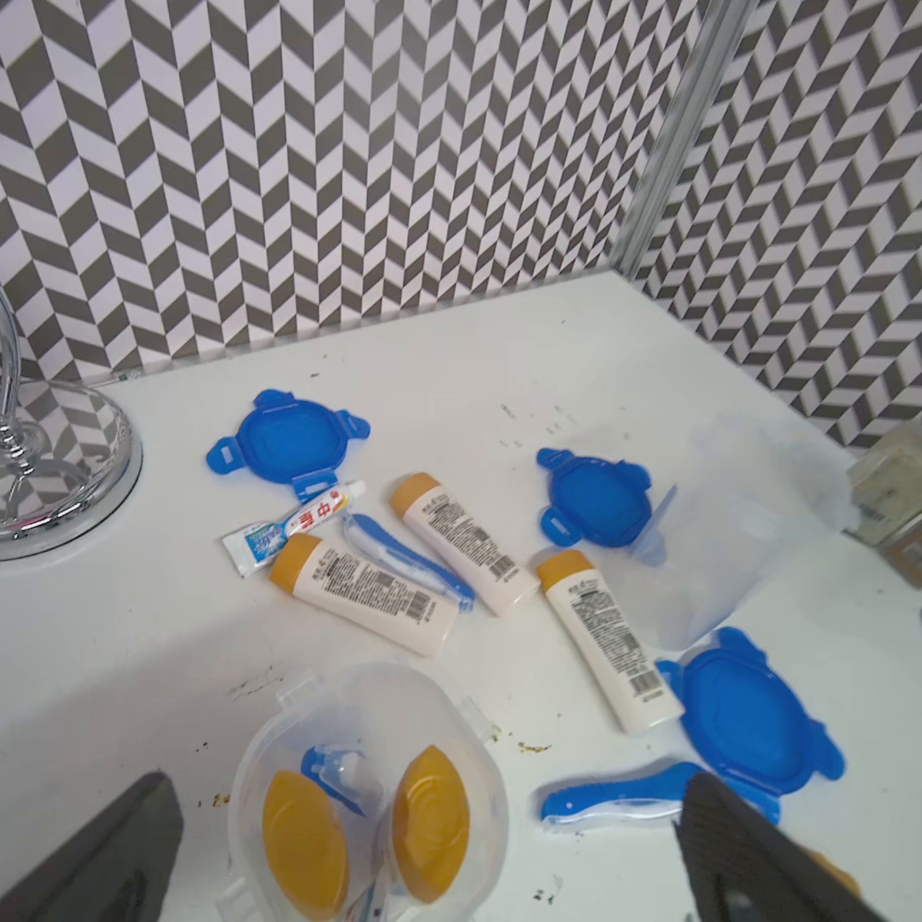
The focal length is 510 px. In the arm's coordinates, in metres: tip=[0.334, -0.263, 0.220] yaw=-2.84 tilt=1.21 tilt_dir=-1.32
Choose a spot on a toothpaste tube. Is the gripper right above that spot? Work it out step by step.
Toothpaste tube: pixel (255, 542)
Where the gripper would land: (368, 876)
Error right in the picture ≈ -0.077 m
Error up in the picture ≈ 0.186 m
Picture right, in the arm's axes = (cos(yaw), sin(yaw)) = (cos(-2.84), sin(-2.84)) = (-0.955, -0.297)
Picture up, in the arm's axes = (-sin(yaw), cos(yaw)) = (0.297, -0.955)
Move = error right * picture right + error up * picture up = -0.077 * (-0.955, -0.297) + 0.186 * (0.297, -0.955) = (0.129, -0.155) m
New position = tip + move = (0.334, -0.263) + (0.129, -0.155) = (0.463, -0.418) m
Length of the move = sqrt(0.129^2 + (-0.155)^2) = 0.202 m
Lined up (within 0.02 m)? 0.202 >= 0.02, so no
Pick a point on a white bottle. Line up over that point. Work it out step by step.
White bottle: pixel (429, 510)
Where the gripper would land: (368, 876)
Error right in the picture ≈ 0.042 m
Error up in the picture ≈ 0.216 m
Picture right, in the arm's axes = (cos(yaw), sin(yaw)) = (cos(-2.84), sin(-2.84)) = (-0.955, -0.297)
Picture up, in the arm's axes = (-sin(yaw), cos(yaw)) = (0.297, -0.955)
Move = error right * picture right + error up * picture up = 0.042 * (-0.955, -0.297) + 0.216 * (0.297, -0.955) = (0.024, -0.219) m
New position = tip + move = (0.334, -0.263) + (0.024, -0.219) = (0.358, -0.482) m
Length of the move = sqrt(0.024^2 + (-0.219)^2) = 0.220 m
Lined up to begin with (within 0.02 m)? 0.220 >= 0.02, so no
